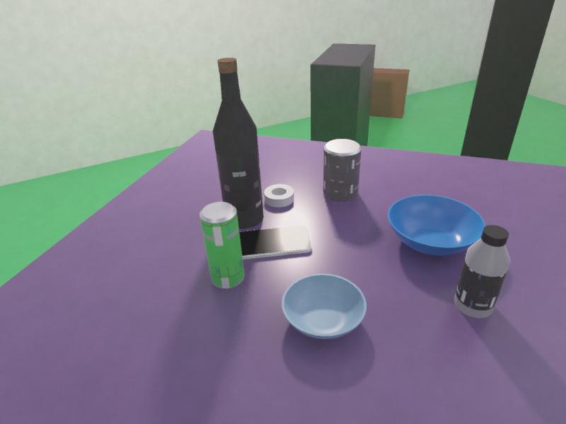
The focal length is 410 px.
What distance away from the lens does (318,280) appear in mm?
612

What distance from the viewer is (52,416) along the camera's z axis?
0.47 m

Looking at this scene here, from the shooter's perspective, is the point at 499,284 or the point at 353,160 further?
the point at 353,160

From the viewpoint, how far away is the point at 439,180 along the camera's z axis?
89.4 cm

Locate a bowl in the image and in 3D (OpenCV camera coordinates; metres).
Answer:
(435, 224), at (0.281, 0.023, 0.748)

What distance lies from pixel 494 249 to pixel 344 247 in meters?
0.26

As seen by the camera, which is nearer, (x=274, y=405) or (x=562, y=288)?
(x=274, y=405)

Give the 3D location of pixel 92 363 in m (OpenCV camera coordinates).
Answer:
(-0.251, 0.199, 0.533)

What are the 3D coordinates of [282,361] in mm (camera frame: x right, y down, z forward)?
(0, 193, 524)

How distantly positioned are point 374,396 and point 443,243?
32.7 centimetres

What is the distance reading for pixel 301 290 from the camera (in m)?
0.60

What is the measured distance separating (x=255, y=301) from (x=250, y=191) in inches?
8.28

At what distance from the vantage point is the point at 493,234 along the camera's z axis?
1.686 ft

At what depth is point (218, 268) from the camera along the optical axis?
24.03 inches

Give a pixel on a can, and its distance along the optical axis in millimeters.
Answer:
(222, 244), 585 millimeters

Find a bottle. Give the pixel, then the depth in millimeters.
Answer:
(237, 150), 681 millimeters

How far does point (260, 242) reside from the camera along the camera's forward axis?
0.72 meters

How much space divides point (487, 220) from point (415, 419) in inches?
17.55

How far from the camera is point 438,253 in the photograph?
64.7 centimetres

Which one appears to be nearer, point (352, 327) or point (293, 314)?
point (352, 327)
